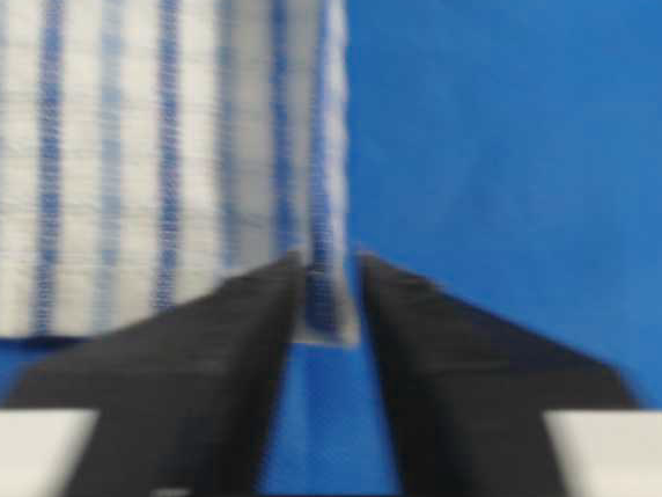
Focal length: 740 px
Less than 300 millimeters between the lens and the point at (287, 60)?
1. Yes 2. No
1. Yes
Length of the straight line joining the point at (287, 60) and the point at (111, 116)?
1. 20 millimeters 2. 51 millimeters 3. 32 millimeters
2. 51 millimeters
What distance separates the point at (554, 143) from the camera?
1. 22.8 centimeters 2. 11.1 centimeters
1. 22.8 centimeters
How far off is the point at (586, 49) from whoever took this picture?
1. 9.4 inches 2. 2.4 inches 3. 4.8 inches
1. 9.4 inches
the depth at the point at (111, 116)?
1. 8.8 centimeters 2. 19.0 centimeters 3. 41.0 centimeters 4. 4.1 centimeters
2. 19.0 centimeters
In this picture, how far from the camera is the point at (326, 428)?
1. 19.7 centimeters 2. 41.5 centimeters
1. 19.7 centimeters
